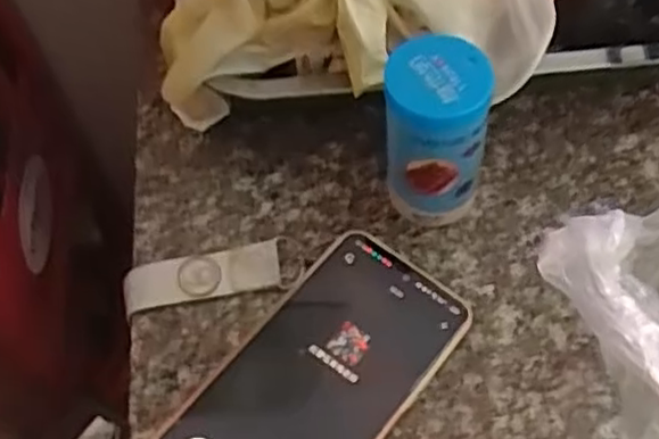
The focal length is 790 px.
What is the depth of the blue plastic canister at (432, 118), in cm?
38.9
